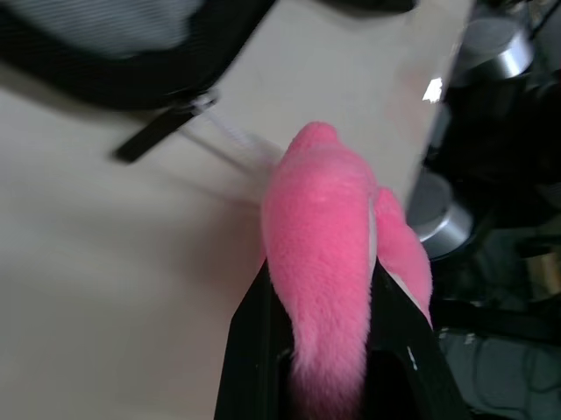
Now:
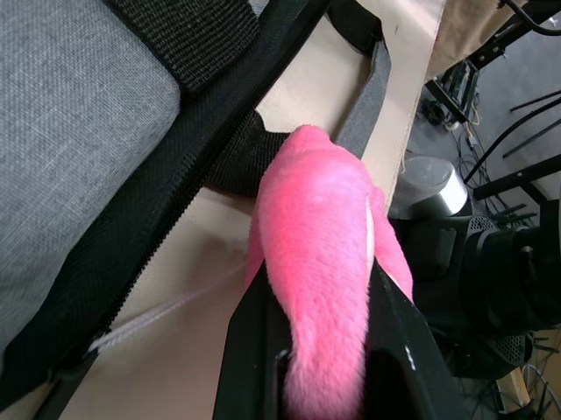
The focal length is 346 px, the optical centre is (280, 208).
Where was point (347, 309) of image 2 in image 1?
moved
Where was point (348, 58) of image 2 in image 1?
out of view
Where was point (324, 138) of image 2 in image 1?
on the gripper
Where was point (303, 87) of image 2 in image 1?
out of view
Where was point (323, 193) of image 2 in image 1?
moved
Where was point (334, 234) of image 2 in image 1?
moved
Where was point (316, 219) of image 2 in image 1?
moved
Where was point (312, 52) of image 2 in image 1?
out of view
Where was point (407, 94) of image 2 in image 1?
out of view
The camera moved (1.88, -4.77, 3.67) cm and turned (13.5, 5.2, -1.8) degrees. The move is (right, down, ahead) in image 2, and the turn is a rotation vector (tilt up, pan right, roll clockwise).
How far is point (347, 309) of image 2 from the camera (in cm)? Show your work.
Same point in image 1: it moved, so can't triangulate
Depth: about 5.8 cm
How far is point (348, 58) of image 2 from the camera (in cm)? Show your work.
Same point in image 1: out of view, so can't triangulate
Depth: about 20.3 cm
